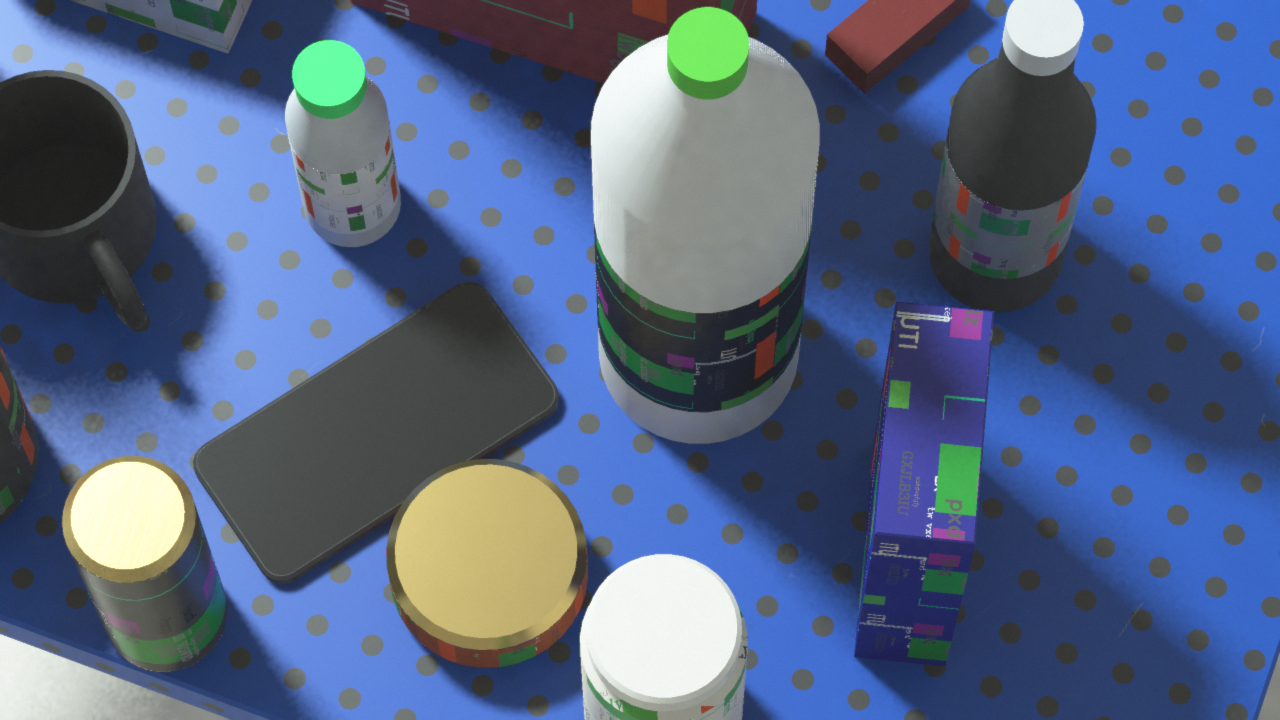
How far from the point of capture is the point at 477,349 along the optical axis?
170.8 cm

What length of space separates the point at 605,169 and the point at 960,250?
241 mm

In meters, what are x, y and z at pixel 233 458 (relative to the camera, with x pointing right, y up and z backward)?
(-0.176, -0.043, -1.690)

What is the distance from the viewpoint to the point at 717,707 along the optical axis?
1.55 meters

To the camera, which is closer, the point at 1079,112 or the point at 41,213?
the point at 1079,112

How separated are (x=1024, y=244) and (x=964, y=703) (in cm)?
19.6

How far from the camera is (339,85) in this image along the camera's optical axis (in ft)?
5.29

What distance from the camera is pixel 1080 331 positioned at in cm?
171.9

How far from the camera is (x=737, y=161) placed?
146.2 centimetres

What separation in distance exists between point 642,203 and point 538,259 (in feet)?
0.84

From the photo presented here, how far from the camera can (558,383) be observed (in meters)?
1.71

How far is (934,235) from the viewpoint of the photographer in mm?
1703

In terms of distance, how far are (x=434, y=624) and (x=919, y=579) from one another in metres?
0.21

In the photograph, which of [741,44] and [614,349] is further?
[614,349]

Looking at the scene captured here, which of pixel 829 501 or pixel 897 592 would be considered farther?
pixel 829 501

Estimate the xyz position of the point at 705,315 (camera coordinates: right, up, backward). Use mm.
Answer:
(26, 18, -1558)

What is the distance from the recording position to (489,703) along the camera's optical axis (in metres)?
1.66
